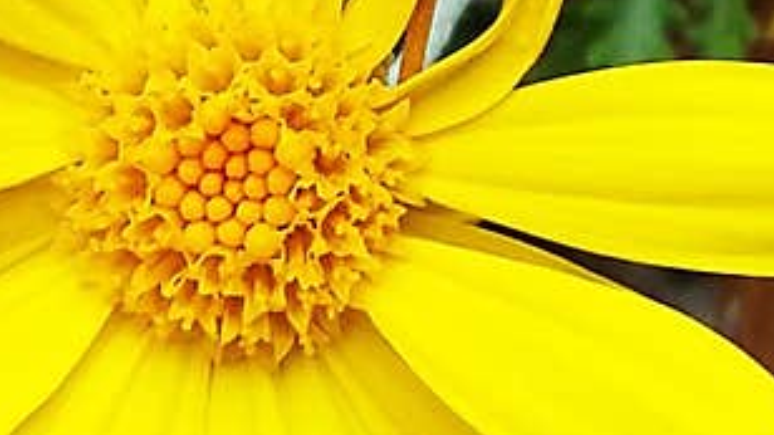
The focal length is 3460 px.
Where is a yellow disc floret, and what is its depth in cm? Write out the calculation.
Pixel: (237, 184)
Opposite edges: (89, 139), (395, 230)
Size in pixels = √((395 - 89)² + (230 - 139)²) = 319 px
Actual size ≈ 1.4 cm
Distance from the camera = focal length × actual size / size in pixels = 3460 × 1.4 / 319 = 15.2 cm
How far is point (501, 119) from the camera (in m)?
0.14
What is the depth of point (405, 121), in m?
0.14
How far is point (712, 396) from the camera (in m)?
0.13
